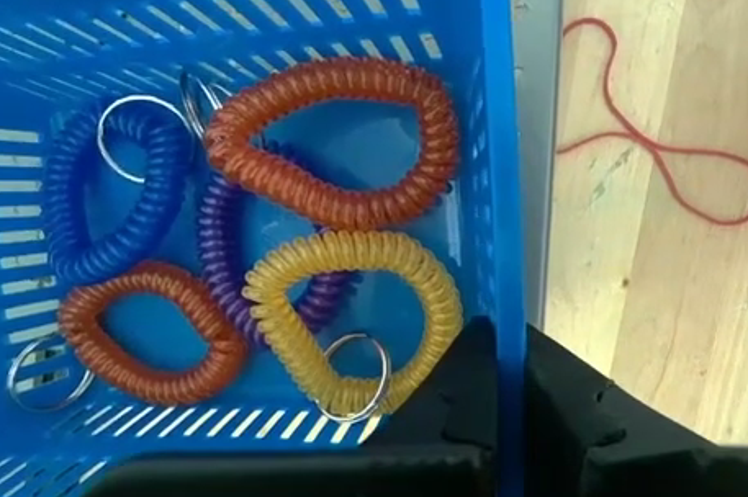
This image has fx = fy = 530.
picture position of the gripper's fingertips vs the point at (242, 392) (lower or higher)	higher
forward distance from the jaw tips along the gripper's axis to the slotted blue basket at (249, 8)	5 centimetres
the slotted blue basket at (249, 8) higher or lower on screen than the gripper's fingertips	higher
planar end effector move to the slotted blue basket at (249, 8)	6 centimetres left; 7 centimetres up
